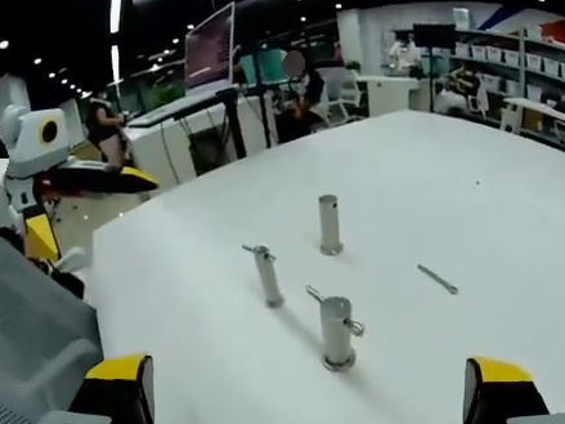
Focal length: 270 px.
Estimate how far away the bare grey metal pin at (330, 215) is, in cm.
30.1
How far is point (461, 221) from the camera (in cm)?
32.3
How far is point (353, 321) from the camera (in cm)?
15.5
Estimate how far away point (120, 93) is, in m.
3.661
